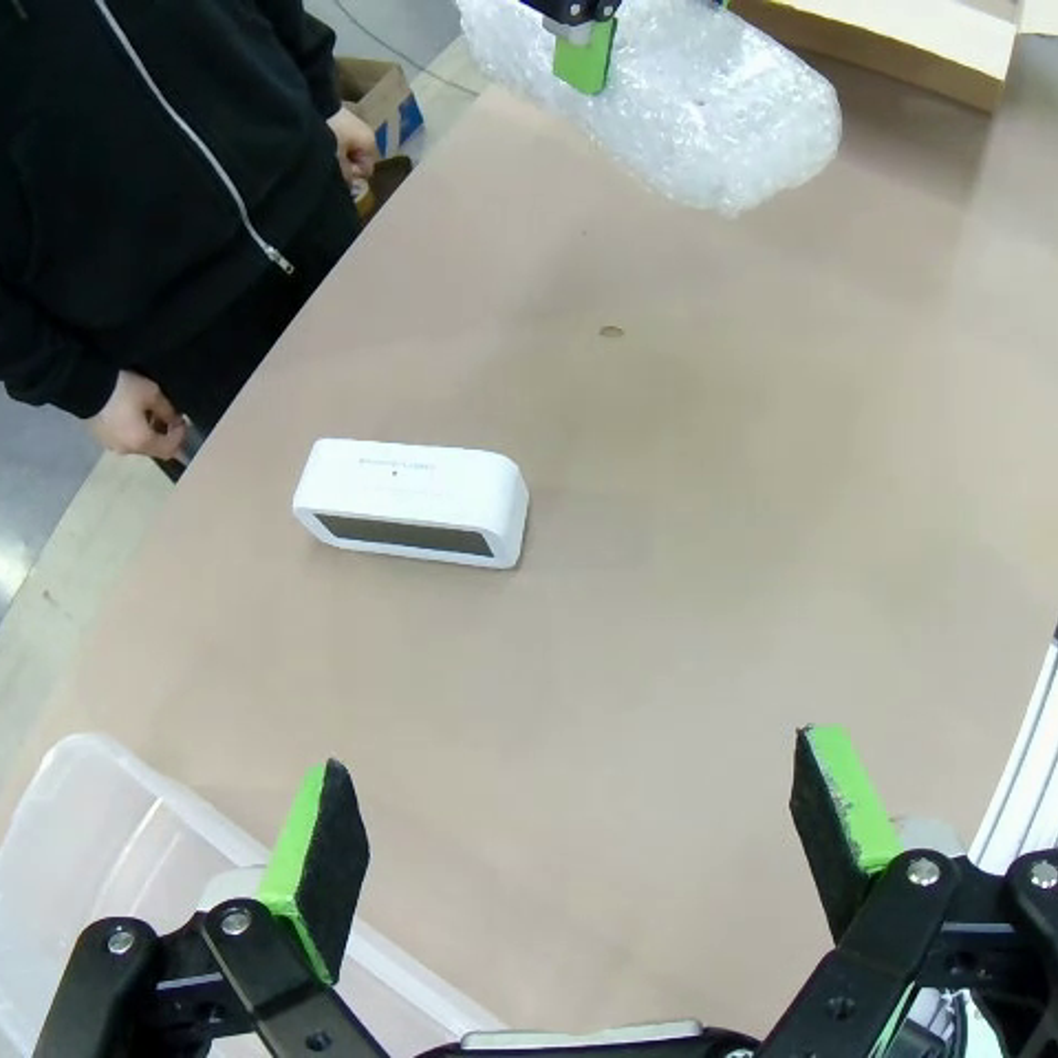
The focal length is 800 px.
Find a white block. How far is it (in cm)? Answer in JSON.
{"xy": [413, 503], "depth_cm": 45.0}
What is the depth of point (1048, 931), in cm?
7.7
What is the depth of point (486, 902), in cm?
43.1
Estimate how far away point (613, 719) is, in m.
0.458
